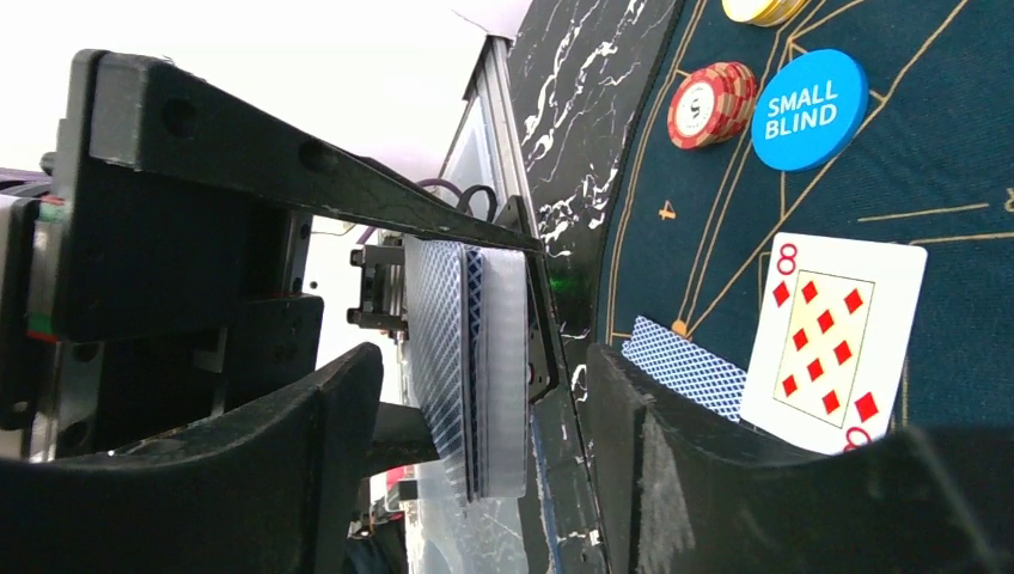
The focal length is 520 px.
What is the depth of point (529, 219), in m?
0.489
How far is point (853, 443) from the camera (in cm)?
19.5
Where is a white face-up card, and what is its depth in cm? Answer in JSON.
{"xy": [843, 286], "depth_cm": 20.3}
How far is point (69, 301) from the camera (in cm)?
10.4
